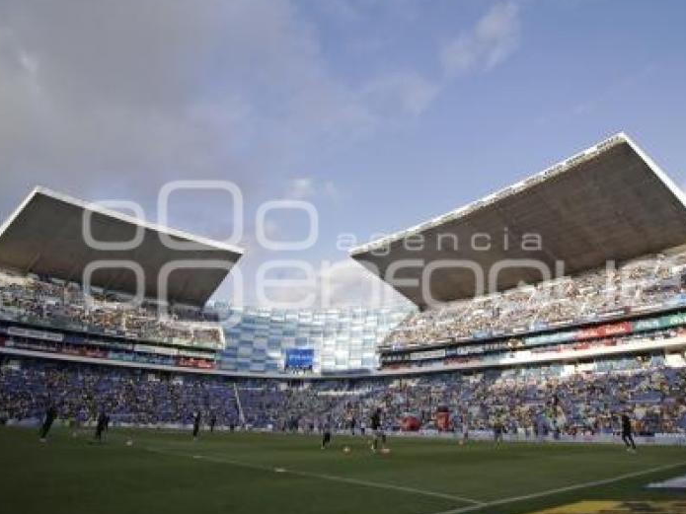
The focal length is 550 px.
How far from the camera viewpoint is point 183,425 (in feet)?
217

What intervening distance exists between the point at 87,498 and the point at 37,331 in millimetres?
64011

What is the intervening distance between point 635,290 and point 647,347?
629 centimetres

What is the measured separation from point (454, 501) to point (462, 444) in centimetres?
2780

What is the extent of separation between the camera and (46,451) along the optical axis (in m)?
22.3

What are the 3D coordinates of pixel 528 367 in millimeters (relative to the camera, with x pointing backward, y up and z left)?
(-63759, -12924, -21725)

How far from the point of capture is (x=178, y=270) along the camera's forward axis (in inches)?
3077

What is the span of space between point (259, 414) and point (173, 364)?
1450cm

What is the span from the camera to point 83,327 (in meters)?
70.5

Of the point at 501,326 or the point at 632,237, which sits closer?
the point at 632,237

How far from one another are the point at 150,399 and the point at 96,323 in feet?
39.9

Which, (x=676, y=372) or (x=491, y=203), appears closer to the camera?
(x=676, y=372)

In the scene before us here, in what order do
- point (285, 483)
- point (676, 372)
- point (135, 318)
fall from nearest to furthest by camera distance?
point (285, 483), point (676, 372), point (135, 318)

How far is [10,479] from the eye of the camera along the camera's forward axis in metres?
13.4

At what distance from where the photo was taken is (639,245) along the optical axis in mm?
57185

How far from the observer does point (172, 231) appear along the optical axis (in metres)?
69.4

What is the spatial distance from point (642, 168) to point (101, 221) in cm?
5605

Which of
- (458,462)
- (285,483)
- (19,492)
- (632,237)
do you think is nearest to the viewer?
(19,492)

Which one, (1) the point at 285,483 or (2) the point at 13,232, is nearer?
(1) the point at 285,483

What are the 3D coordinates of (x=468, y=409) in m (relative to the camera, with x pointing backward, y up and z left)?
(-59.06, -16.50, -13.55)

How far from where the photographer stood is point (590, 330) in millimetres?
57291

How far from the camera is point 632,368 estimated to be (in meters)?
52.6

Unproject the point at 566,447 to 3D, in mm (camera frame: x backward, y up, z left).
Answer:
(-31989, -11189, -13117)
